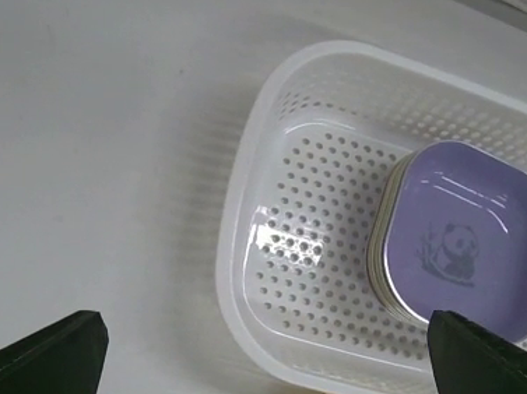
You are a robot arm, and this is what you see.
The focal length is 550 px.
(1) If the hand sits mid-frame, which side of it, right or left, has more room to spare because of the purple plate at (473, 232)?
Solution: Left
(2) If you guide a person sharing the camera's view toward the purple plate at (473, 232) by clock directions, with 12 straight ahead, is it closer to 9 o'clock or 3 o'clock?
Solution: 3 o'clock
